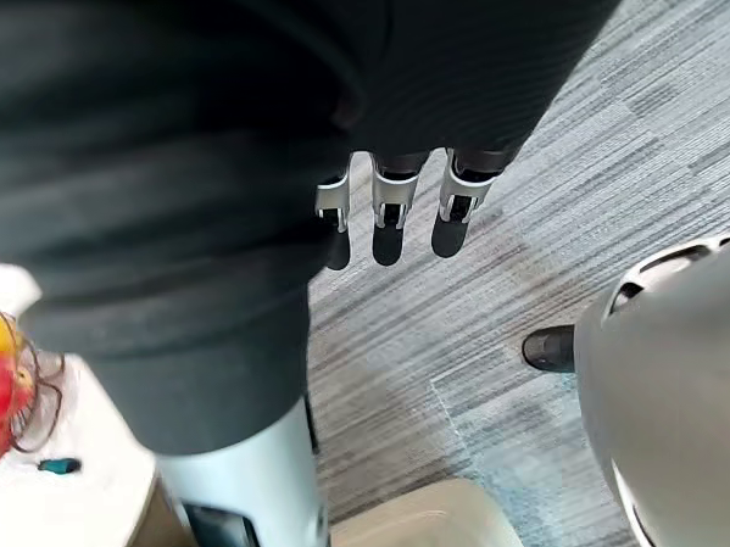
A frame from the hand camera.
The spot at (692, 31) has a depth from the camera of 21.6 in.
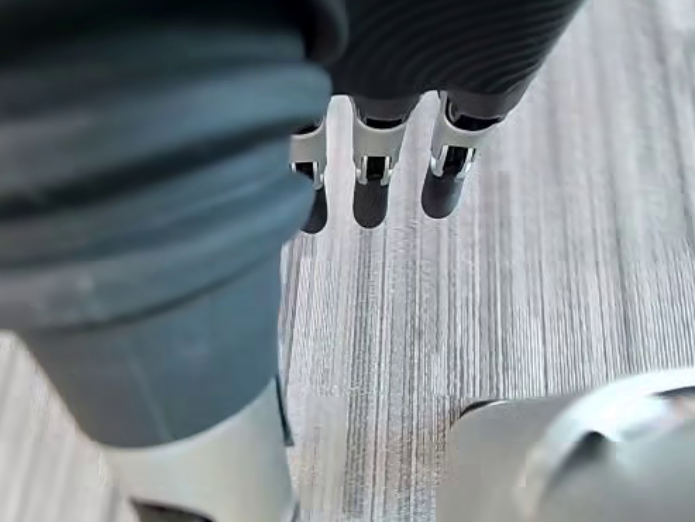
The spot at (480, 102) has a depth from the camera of 4.0 in.
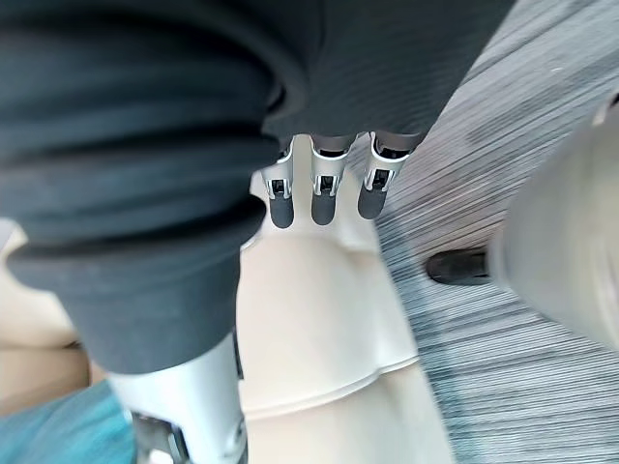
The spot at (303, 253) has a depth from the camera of 12.8 in.
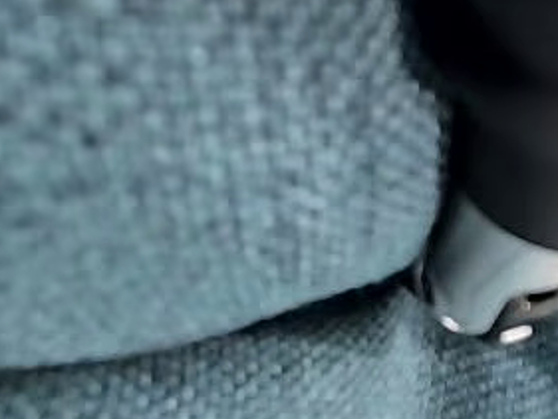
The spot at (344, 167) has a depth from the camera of 2.4 in.
